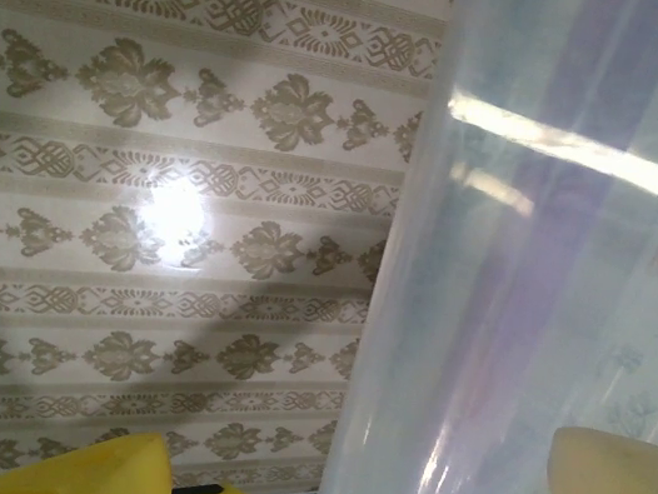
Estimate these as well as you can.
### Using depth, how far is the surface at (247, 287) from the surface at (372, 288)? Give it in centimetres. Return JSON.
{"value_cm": 14.0}

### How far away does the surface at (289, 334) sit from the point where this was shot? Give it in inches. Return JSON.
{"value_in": 22.1}

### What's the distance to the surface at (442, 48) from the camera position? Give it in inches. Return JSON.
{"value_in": 17.4}

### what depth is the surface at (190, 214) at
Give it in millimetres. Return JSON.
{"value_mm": 463}

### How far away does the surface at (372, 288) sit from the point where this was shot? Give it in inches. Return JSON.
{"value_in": 21.8}

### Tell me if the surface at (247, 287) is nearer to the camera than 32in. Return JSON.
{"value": true}

